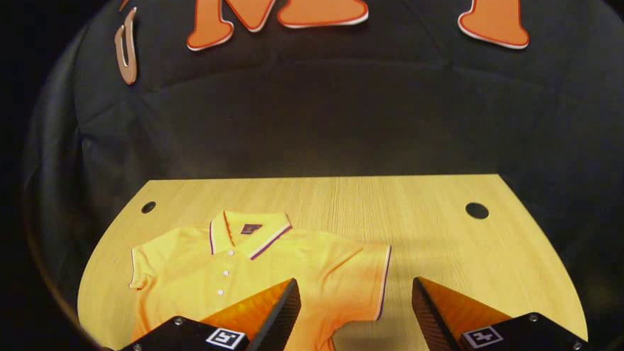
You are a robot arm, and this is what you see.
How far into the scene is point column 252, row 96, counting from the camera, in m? 0.411m
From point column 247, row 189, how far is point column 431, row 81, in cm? 47.5cm
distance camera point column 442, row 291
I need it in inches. 4.0in
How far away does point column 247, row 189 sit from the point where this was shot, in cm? 53.6cm
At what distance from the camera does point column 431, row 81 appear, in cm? 32.6cm
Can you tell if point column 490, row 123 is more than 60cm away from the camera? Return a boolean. false
